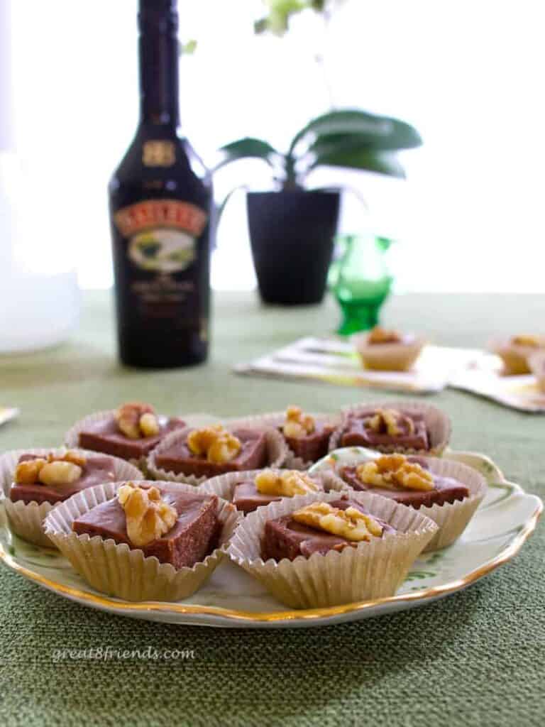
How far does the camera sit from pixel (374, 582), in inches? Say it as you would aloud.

fourteen inches

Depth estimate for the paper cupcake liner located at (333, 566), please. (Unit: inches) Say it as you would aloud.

fourteen inches

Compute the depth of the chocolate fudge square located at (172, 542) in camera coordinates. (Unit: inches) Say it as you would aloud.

fourteen inches

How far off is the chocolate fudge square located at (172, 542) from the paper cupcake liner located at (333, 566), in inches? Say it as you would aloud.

two inches

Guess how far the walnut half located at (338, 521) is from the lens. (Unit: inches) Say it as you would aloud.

fourteen inches

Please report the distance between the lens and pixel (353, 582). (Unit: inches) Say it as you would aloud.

fourteen inches

